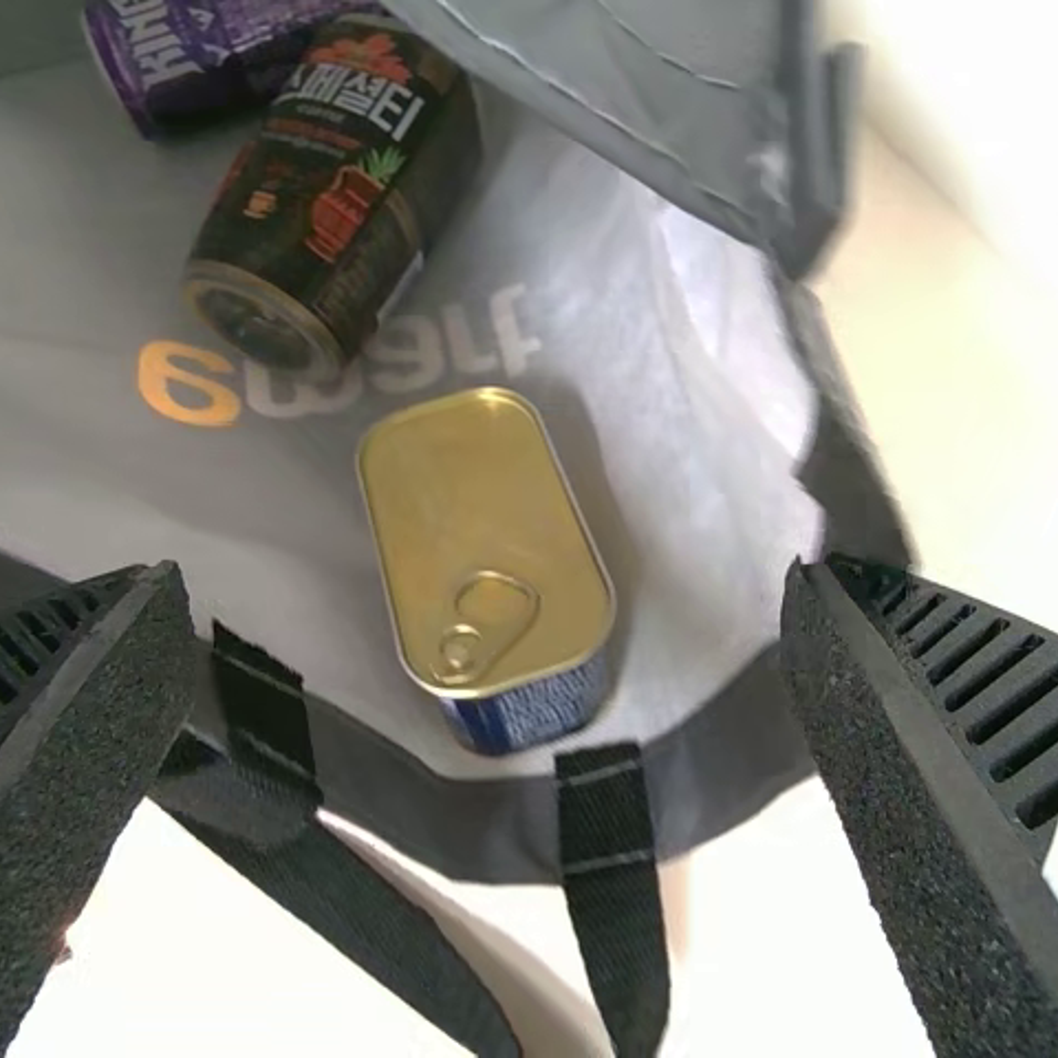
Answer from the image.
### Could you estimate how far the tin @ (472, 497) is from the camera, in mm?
242 millimeters

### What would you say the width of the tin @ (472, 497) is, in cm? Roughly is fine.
6 centimeters

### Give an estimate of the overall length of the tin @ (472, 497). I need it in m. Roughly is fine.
0.11 meters

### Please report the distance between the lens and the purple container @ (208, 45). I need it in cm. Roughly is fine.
35 centimeters

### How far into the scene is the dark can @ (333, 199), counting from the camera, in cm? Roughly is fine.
29 centimeters

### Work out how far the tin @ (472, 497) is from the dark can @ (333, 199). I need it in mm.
121 millimeters

